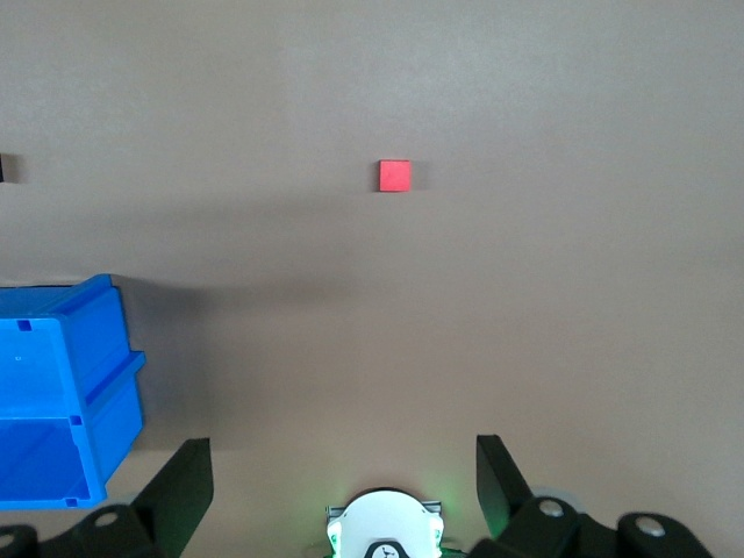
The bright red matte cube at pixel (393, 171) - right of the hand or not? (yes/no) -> yes
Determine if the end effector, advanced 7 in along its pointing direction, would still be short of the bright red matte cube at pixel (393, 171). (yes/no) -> yes
